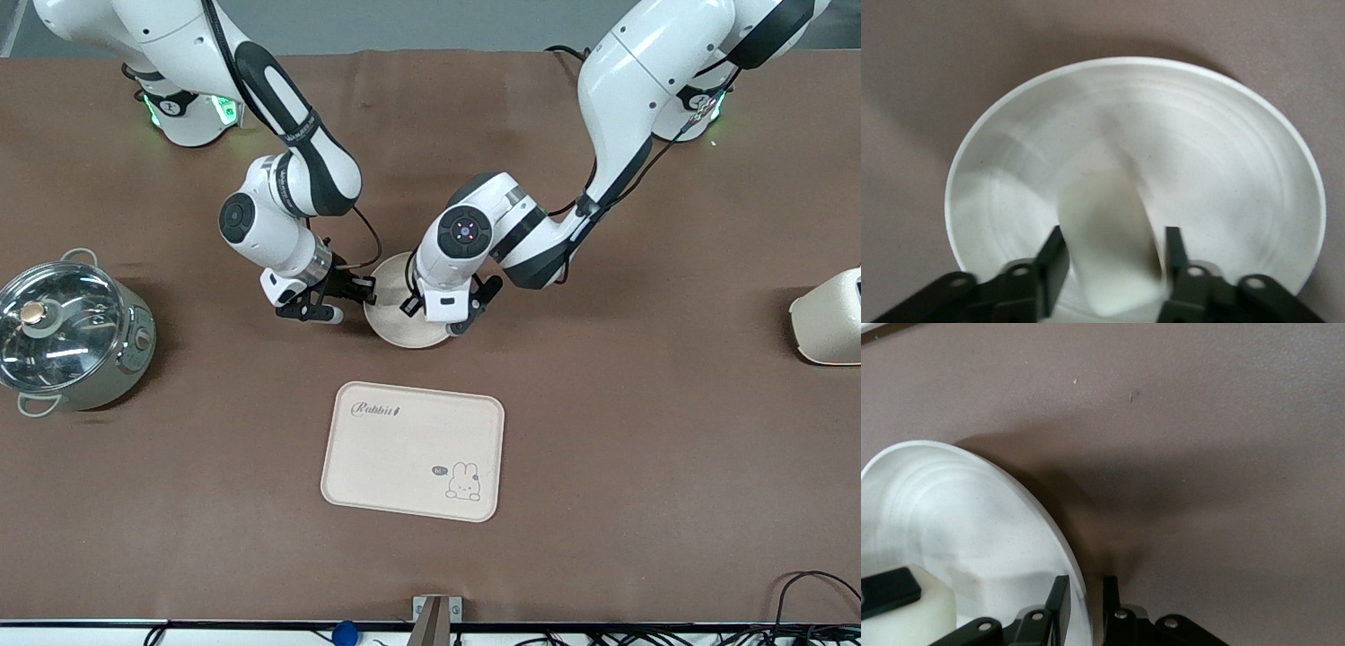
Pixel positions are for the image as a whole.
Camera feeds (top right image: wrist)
Before approaching the bun at (1108, 243), the arm must first move 0.2 centimetres to the left and 1.6 centimetres up.
The side of the gripper that the plate at (1202, 136) is on is the right.
The gripper's remaining advance to be level with the plate at (1202, 136) is 0.8 centimetres.
